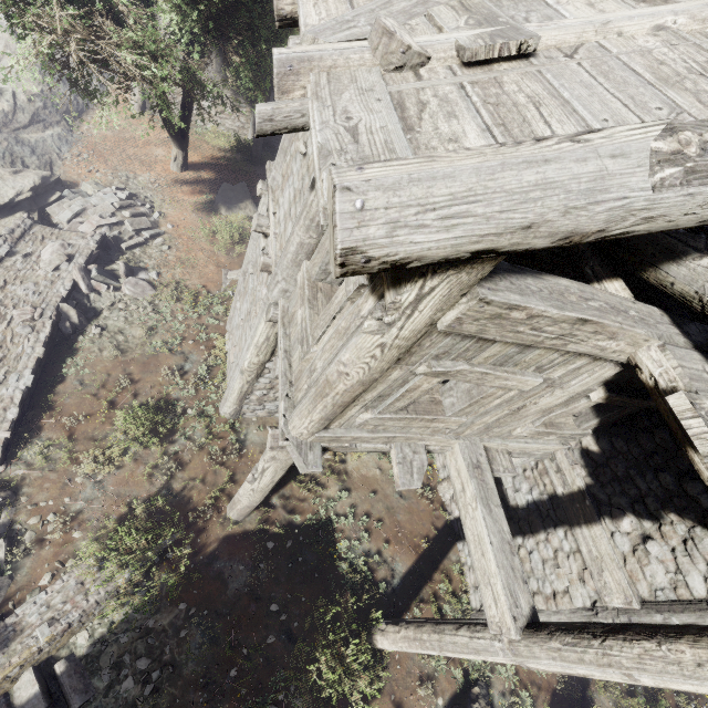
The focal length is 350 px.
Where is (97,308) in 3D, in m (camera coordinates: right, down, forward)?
(-6.94, -1.24, 9.59)

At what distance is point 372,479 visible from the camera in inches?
333

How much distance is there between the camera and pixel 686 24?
2947mm

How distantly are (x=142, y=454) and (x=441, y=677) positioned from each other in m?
7.38

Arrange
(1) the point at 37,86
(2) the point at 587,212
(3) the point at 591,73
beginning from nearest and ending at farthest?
(2) the point at 587,212
(3) the point at 591,73
(1) the point at 37,86

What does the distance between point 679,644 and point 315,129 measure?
4.85 metres

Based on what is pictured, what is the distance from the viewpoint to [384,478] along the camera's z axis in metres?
8.54

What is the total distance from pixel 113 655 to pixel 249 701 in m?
2.34

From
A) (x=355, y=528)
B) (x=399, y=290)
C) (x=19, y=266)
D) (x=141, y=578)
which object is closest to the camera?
(x=399, y=290)

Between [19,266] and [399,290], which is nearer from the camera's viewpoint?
[399,290]

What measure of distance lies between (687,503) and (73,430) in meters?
10.8

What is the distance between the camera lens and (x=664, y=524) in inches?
185

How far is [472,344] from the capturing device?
2.91 meters

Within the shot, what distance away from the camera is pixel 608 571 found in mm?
5145

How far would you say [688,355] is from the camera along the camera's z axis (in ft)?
10.2

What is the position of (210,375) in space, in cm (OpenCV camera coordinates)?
(-372, 56, 920)

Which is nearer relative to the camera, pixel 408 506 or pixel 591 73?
pixel 591 73

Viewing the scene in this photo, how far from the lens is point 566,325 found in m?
2.67

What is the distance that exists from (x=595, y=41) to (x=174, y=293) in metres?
10.6

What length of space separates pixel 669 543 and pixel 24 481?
1085 centimetres

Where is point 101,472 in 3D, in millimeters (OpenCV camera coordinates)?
(-5216, 2454, 7305)

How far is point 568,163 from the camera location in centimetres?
165

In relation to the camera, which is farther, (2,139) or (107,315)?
(2,139)
